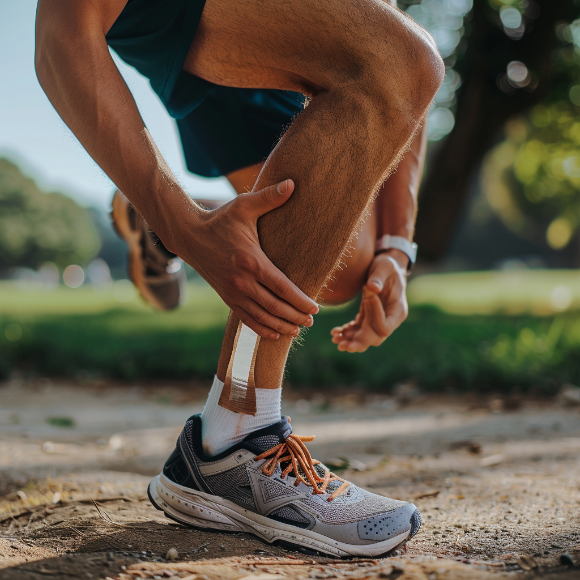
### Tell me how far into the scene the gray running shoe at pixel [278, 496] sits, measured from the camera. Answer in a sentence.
The estimated depth of the gray running shoe at pixel [278, 496] from the camera is 852 mm.

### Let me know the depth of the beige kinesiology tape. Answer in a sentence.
From the lens, the beige kinesiology tape is about 854 mm away.

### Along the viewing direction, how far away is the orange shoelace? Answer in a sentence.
The image puts the orange shoelace at a depth of 882 mm.

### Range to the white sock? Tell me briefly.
The depth at the white sock is 875 mm.

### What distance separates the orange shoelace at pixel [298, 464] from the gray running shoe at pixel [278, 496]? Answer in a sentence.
The actual distance between the orange shoelace at pixel [298, 464] and the gray running shoe at pixel [278, 496] is close to 47 mm.

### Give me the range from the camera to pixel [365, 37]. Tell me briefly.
Pixel [365, 37] is at a depth of 793 mm.

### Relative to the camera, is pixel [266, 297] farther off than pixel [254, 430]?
Nope

